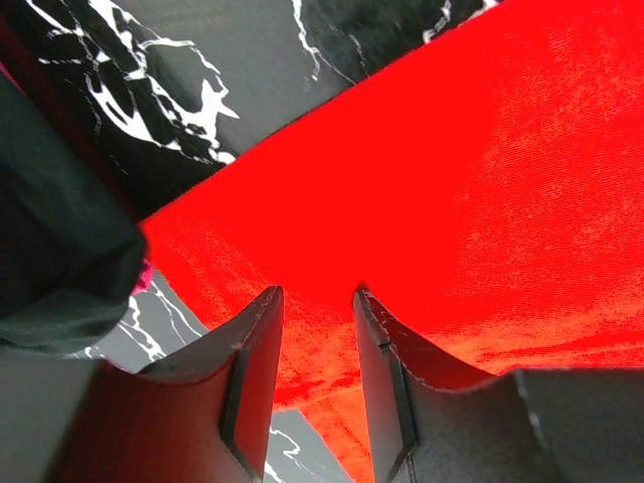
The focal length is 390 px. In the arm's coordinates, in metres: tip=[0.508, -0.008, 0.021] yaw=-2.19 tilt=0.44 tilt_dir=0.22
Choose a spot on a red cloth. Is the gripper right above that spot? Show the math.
Red cloth: at (468, 183)
Where the gripper would land: (322, 289)
Error right in the picture ~ 0.044 m
Error up in the picture ~ 0.051 m
Picture right, in the arm's axes = (cos(yaw), sin(yaw)) = (cos(-2.19), sin(-2.19)) = (-0.580, -0.814)
Picture up, in the arm's axes = (-sin(yaw), cos(yaw)) = (0.814, -0.580)
Move = error right * picture right + error up * picture up = 0.044 * (-0.580, -0.814) + 0.051 * (0.814, -0.580) = (0.016, -0.065) m
Goal = tip + move = (0.508, -0.008) + (0.016, -0.065) = (0.524, -0.073) m
Distance to move = sqrt(0.016**2 + (-0.065)**2) = 0.067 m
Lined up (within 0.02 m)? 0.067 >= 0.02, so no
